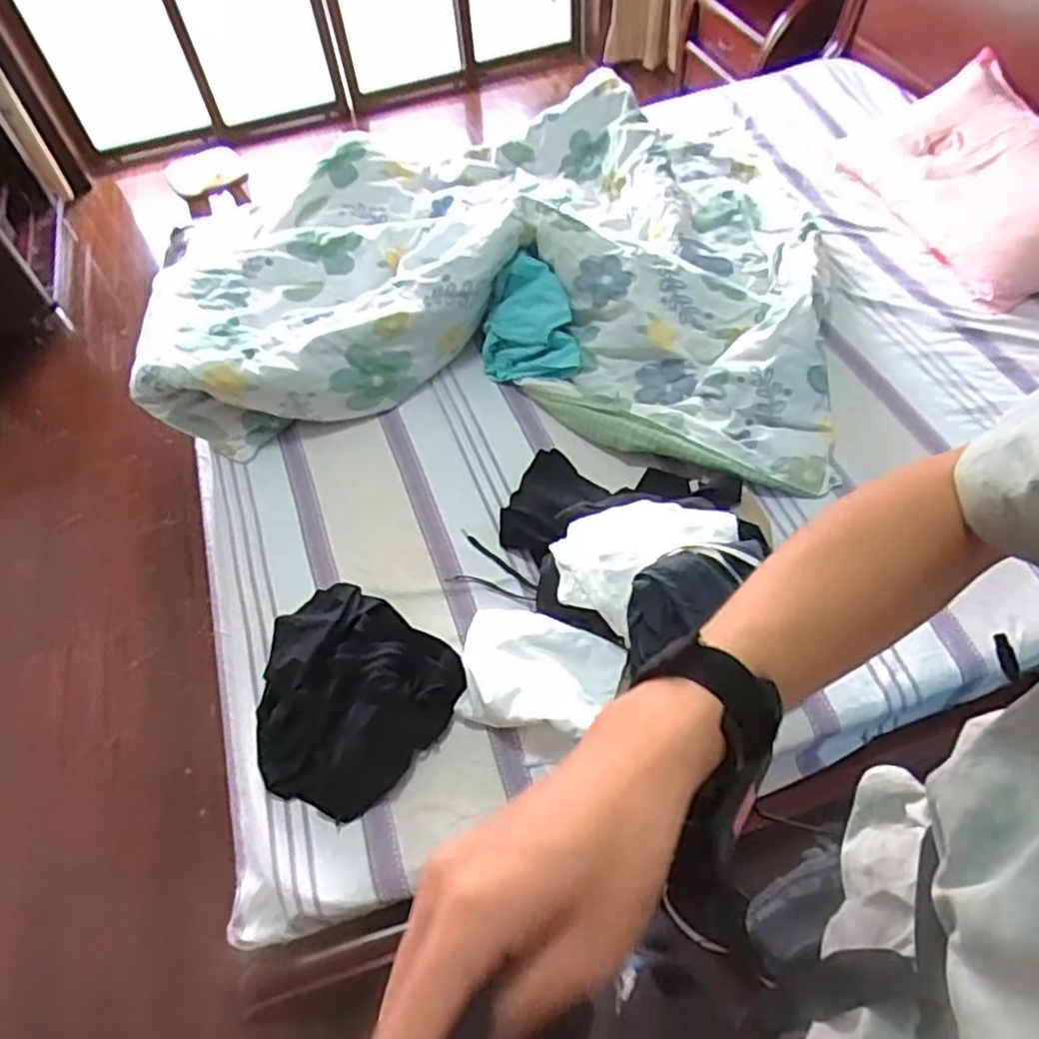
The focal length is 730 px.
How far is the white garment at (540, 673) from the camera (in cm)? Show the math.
Opposite edges: (461, 653), (617, 692)
Actual size ≈ 23.7 cm
Size in pixels = √((617 − 461)² + (692 − 653)²) = 161 px
Distance = focal length × actual size / size in pixels = 730 × 23.7 / 161 = 107.5 cm
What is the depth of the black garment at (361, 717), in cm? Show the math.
Opposite edges: (385, 600), (285, 800)
Actual size ≈ 33.7 cm
Size in pixels = √((385 − 285)² + (800 − 600)²) = 224 px
Distance = focal length × actual size / size in pixels = 730 × 33.7 / 224 = 109.8 cm
